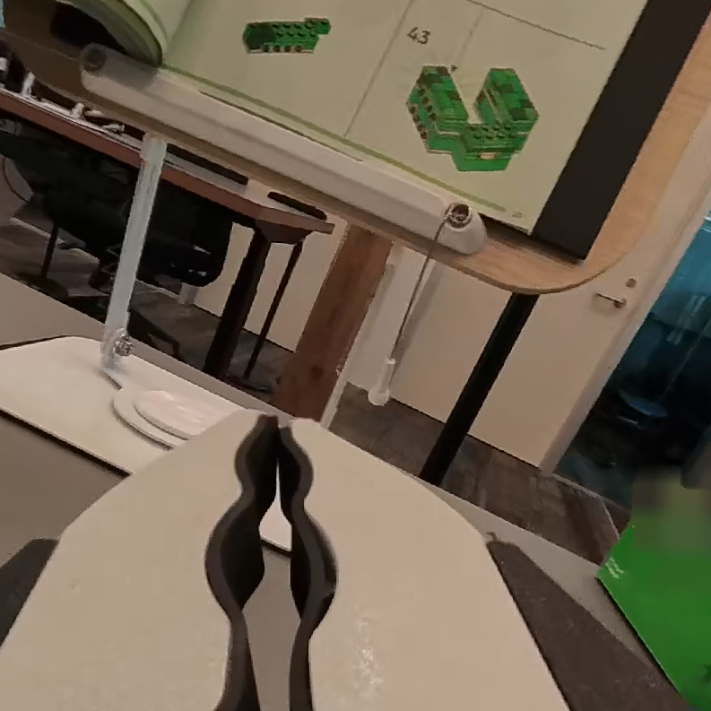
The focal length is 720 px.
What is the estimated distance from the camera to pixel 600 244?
35.6 cm

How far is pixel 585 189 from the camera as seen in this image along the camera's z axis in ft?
1.16

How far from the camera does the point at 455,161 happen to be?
0.36 m

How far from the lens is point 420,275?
3.70 metres

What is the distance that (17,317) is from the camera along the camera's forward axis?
0.49 m

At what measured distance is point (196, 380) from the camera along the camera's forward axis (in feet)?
1.73

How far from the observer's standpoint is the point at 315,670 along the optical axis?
0.237 feet

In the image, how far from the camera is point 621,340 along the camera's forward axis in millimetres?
3642
